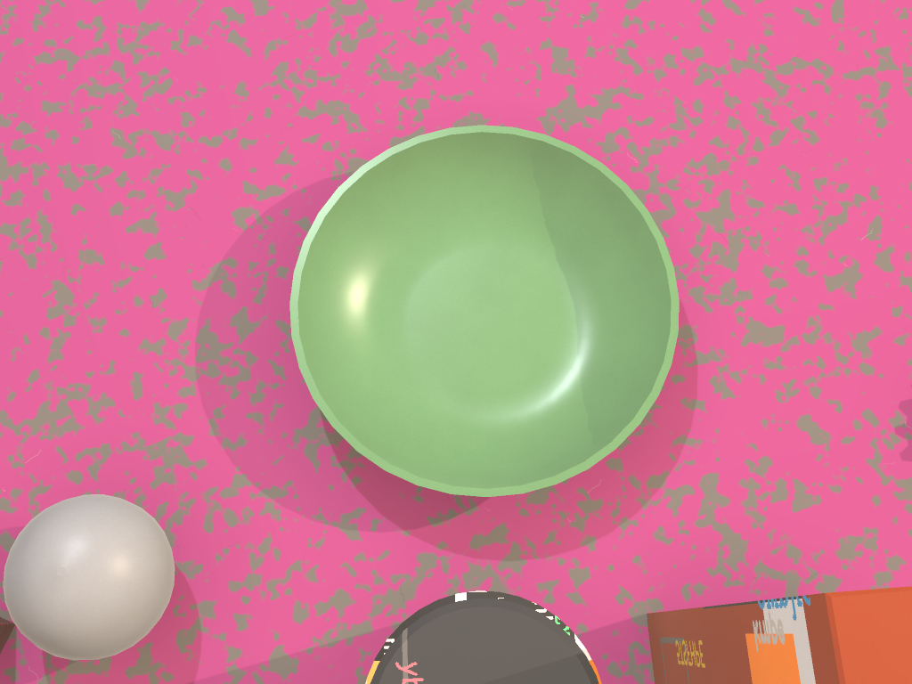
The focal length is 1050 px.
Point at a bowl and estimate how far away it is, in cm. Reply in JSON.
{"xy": [484, 311], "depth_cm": 42.0}
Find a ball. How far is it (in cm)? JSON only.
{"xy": [89, 577], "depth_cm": 34.3}
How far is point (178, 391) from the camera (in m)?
0.42
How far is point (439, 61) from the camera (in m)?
0.45
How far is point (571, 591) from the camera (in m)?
0.39
